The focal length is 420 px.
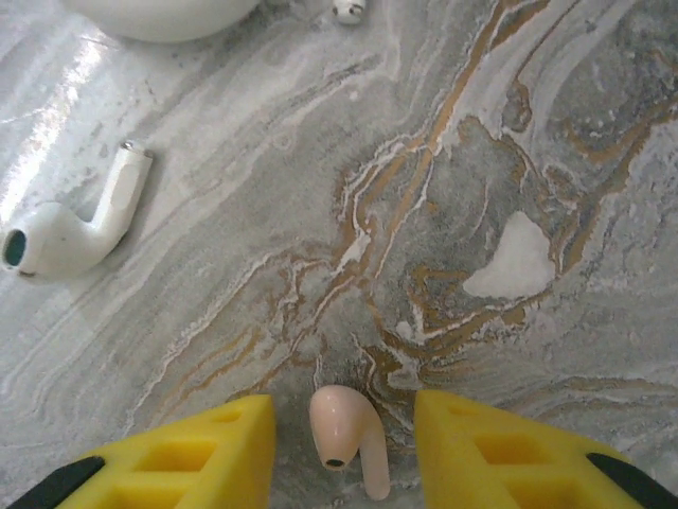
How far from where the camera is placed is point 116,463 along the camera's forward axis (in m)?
0.063

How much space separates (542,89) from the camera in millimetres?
87

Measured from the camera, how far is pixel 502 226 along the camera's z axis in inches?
3.63

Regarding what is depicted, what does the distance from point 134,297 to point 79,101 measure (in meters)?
0.040

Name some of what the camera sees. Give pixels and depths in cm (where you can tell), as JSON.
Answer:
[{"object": "loose pink bud", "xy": [348, 429], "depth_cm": 8.4}, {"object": "table", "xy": [530, 127], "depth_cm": 8.9}, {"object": "white case", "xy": [159, 14]}, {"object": "white bud", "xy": [64, 228], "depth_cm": 7.4}]

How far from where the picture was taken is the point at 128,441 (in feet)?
0.229

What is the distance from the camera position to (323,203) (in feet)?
0.288

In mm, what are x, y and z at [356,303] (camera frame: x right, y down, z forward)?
(4, 11, 93)

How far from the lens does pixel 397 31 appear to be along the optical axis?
8.3cm

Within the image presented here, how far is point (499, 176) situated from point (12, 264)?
9.5 centimetres

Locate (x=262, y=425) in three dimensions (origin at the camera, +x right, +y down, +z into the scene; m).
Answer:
(-0.015, 0.034, 0.081)

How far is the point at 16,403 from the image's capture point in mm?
90

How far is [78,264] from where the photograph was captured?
3.11 inches

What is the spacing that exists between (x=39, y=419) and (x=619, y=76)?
0.148 m

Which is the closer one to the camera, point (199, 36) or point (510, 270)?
point (199, 36)

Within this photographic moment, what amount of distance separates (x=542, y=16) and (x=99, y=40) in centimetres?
8.9
